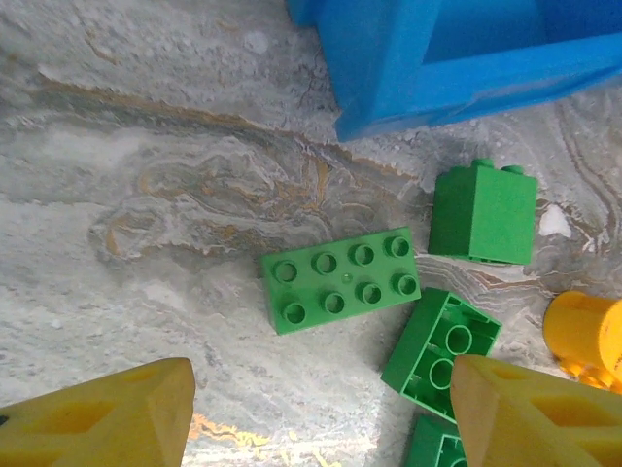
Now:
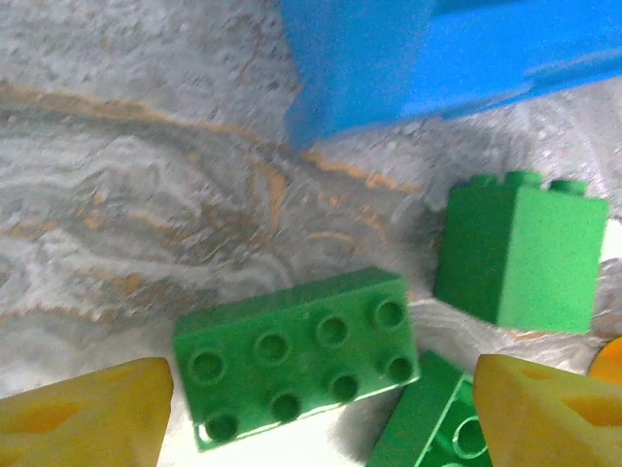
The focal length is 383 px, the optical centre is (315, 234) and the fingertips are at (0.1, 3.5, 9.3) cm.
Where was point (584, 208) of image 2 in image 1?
[523, 182]
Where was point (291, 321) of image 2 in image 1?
[338, 248]
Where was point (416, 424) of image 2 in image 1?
[418, 331]
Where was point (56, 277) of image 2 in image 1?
[182, 224]
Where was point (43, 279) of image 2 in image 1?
[174, 225]
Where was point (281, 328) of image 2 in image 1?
[332, 252]
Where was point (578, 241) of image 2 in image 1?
[520, 203]
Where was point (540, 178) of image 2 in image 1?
[494, 164]
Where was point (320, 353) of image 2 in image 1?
[357, 270]
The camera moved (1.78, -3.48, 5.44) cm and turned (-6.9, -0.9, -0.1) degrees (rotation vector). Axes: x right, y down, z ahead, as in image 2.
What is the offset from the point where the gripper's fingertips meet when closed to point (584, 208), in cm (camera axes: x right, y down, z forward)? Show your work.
In image 1: (523, 182)
Lens distortion: small
With the camera's turn undone = (523, 182) rotated by (6.9, 0.9, 0.1) degrees = (536, 134)
Shift in y = 134 - 208 = -74 px
Pixels from centre = 134 - 234 = -100 px
Depth = (focal length * move down - pixels from centre * move ahead) / shift = (383 * (-3.48) - (-100) * 5.44) / (-74) = (-1332.84 - (-544)) / (-74) = -788.84 / (-74) = 10.7 cm
Right of the camera ≈ 7.7 cm
Down from the camera ≈ -0.7 cm
Offset = (right, down, depth) - fingertips = (7.7, -0.7, 10.7) - (0.1, 3.5, 9.3) = (7.6, -4.2, 1.4) cm
Between the fingers? no
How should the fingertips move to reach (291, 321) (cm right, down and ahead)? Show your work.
In image 1: (338, 248)
Lens distortion: small
With the camera's turn undone = (338, 248) rotated by (6.9, 0.9, 0.1) degrees = (344, 202)
Shift in y = 202 - 321 = -119 px
Pixels from centre = 202 - 234 = -32 px
Depth = (focal length * move down - pixels from centre * move ahead) / shift = (383 * (-3.48) - (-32) * 5.44) / (-119) = (-1332.84 - (-174.08)) / (-119) = -1158.76 / (-119) = 9.7 cm
Right of the camera = (x - centre x) * depth / focal length = (291 - 315) * 9.7 / 383 = -0.6 cm
Down from the camera = (y - centre y) * depth / focal length = (321 - 234) * 9.7 / 383 = 2.2 cm
Offset = (right, down, depth) - fingertips = (-0.6, 2.2, 9.7) - (0.1, 3.5, 9.3) = (-0.7, -1.3, 0.4) cm
Between the fingers? maybe
